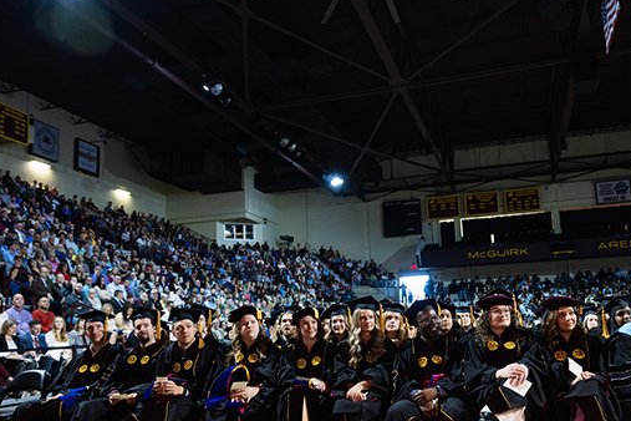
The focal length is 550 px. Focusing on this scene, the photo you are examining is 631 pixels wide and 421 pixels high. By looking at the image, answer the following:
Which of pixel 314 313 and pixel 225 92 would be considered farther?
pixel 225 92

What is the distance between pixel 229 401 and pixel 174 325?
0.88 meters

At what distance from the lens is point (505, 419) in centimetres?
345

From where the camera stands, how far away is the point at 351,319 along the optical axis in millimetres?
4571

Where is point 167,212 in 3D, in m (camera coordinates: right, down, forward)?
(-7.36, 0.13, 27.87)

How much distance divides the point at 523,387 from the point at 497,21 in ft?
44.5

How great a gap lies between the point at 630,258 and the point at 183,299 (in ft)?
70.1

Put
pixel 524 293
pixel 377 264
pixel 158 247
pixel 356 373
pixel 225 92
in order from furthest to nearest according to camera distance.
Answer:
1. pixel 377 264
2. pixel 524 293
3. pixel 158 247
4. pixel 225 92
5. pixel 356 373

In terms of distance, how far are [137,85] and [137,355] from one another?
12.7 meters

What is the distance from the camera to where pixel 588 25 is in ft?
40.6

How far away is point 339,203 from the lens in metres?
30.6

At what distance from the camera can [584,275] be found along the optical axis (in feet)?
81.8

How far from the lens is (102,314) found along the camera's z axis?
496 centimetres

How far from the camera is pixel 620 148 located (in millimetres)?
25804

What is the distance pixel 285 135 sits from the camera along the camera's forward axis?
20324mm

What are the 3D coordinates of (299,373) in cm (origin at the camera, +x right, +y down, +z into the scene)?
(-13, 133, 445)

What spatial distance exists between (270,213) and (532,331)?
26.3 meters

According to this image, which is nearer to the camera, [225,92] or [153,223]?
[225,92]

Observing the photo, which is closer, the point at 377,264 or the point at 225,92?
the point at 225,92

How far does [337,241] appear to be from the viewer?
30.2 m

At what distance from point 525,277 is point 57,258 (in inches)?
815

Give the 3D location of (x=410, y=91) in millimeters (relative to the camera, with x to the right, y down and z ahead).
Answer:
(3121, -3883, 18188)

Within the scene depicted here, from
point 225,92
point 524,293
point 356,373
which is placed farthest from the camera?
point 524,293
